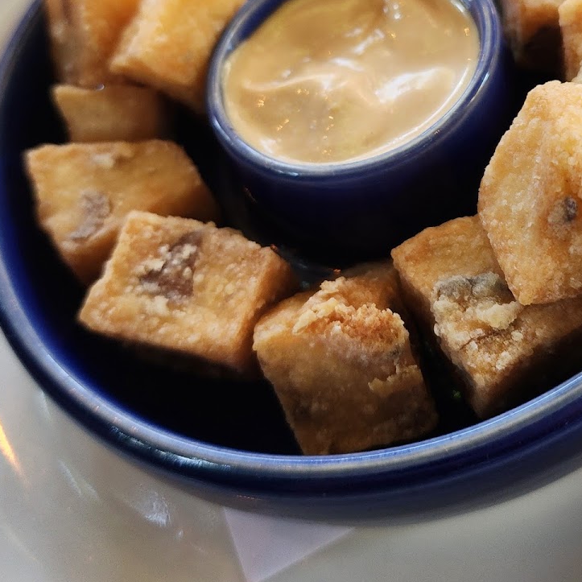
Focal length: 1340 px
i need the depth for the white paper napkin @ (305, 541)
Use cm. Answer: 24.5 cm
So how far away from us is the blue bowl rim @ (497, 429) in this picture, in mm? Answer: 227 mm
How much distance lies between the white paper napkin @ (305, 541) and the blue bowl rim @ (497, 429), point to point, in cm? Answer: 4.5 cm
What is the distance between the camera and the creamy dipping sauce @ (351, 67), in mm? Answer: 308 mm
